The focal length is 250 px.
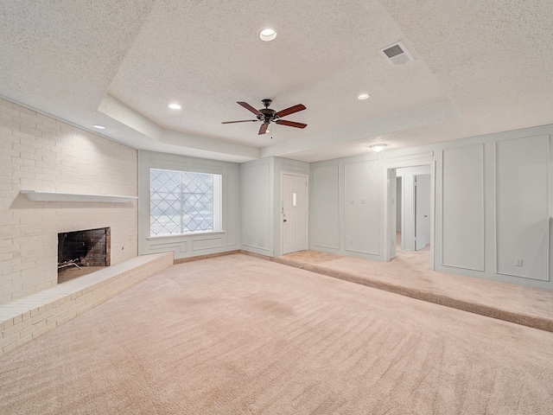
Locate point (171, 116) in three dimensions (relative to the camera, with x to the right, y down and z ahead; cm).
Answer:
(-171, -149, 406)

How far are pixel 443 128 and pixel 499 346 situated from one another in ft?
9.60

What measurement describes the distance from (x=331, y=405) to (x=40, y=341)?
9.41ft

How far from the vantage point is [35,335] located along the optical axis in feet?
8.46

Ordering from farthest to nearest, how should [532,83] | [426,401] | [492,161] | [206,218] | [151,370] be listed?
[206,218]
[492,161]
[532,83]
[151,370]
[426,401]

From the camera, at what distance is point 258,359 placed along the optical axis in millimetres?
2211

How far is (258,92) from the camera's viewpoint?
10.4ft

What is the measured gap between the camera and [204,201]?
6566 mm

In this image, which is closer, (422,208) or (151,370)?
(151,370)

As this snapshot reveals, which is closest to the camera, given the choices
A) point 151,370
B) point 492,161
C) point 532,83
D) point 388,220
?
point 151,370

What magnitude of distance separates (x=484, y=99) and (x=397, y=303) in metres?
2.70

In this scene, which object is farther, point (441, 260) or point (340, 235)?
point (340, 235)

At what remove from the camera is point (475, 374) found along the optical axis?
78.6 inches

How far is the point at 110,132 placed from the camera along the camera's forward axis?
4078 millimetres

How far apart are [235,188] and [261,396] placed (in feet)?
18.4

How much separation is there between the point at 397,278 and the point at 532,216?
217 cm

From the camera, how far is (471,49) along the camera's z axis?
192cm

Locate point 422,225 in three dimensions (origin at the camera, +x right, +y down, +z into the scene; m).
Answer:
(4.22, 0.51, 7.17)

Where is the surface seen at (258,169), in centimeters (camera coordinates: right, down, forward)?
(-46, -98, 648)

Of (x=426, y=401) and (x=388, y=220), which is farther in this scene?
(x=388, y=220)

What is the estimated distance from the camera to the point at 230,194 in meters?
6.84

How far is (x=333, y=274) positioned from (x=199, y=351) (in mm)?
3004

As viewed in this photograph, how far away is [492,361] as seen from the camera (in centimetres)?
215
